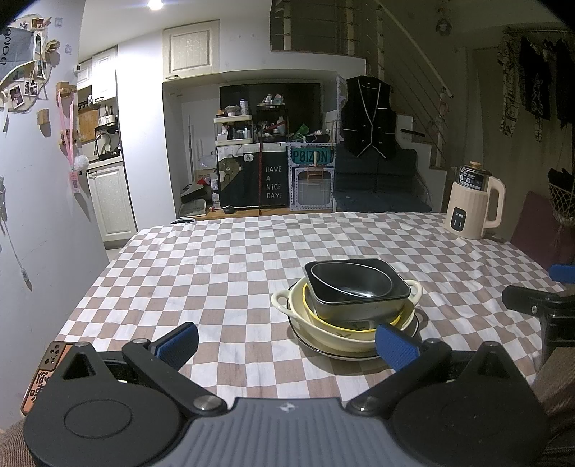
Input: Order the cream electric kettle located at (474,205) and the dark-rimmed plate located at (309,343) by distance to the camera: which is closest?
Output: dark-rimmed plate
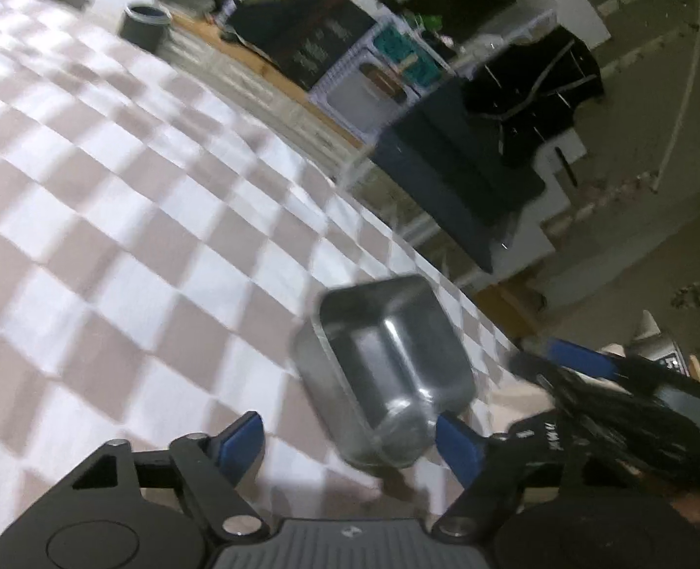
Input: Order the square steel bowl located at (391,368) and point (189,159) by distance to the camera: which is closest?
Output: point (189,159)
